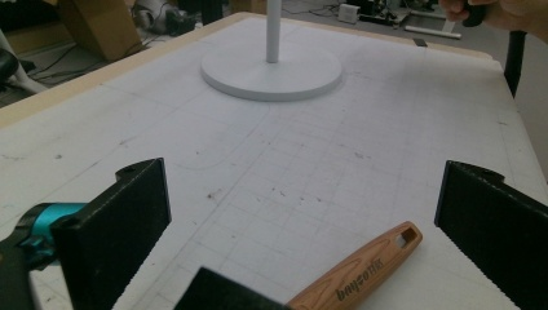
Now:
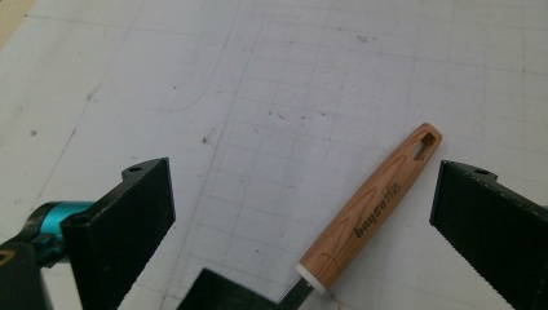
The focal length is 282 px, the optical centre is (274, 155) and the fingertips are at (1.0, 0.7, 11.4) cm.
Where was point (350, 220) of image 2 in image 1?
[333, 281]
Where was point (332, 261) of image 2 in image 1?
out of view
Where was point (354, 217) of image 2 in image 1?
[337, 279]
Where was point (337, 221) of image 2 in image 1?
[321, 281]
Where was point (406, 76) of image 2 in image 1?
[392, 187]
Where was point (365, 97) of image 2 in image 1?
[357, 195]
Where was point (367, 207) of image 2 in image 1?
[351, 272]
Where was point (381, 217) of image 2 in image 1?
[364, 287]
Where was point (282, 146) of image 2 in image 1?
[278, 216]
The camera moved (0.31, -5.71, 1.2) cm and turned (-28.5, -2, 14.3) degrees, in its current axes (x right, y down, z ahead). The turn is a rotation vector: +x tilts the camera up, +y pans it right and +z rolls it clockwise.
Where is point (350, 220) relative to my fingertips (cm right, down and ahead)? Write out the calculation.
In image 1: (333, 281)
Lens distortion: small
With the camera's turn undone = (333, 281) rotated by (28.5, 2, -14.3) degrees = (349, 117)
Shift in y = 117 − 220 = -103 px
Pixels from centre = 117 − 155 = -38 px
Depth = (focal length × move down − pixels from centre × move ahead) / shift = (282 × (-5.71) − (-38) × 1.2) / (-103) = (-1610.22 − (-45.6)) / (-103) = -1564.62 / (-103) = 15.2 cm
Right of the camera = (x − centre x) × depth / focal length = (350 − 274) × 15.2 / 282 = 4.1 cm
Down from the camera = (y − centre y) × depth / focal length = (220 − 155) × 15.2 / 282 = 3.5 cm
From the fingertips = (right, down, depth) − fingertips = (4.1, 3.5, 15.2) − (1.0, 0.7, 11.4) = (3.1, 2.8, 3.8) cm
Would the fingertips close on that exact spot? no
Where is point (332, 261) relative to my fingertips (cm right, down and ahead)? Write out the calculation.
In image 1: out of view, so can't triangulate
Estimated depth ≈ 14.6 cm
Right of the camera = (x − centre x) × depth / focal length = (332 − 274) × 14.6 / 282 = 3.0 cm
Down from the camera = (y − centre y) × depth / focal length = (261 − 155) × 14.6 / 282 = 5.5 cm
From the fingertips = (right, down, depth) − fingertips = (3.0, 5.5, 14.6) − (1.0, 0.7, 11.4) = (2.0, 4.8, 3.2) cm
Would the fingertips close on that exact spot? no
